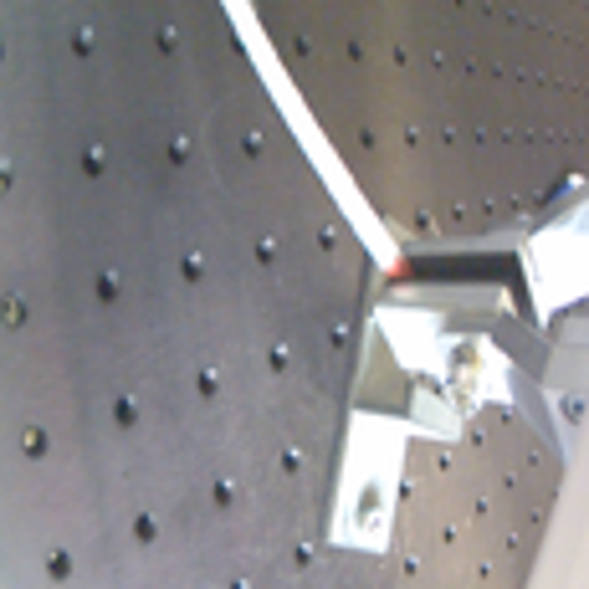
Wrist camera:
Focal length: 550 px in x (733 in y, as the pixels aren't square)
the surface at [279, 253]-the surface at [79, 376] closer to camera: The surface at [79, 376].
the surface at [58, 279] / the surface at [115, 371] distance: 0.9 in.
camera range to the surface at [453, 545]: 8.4 in.
the surface at [79, 376] to the surface at [494, 186] straight line: 7.5 in.
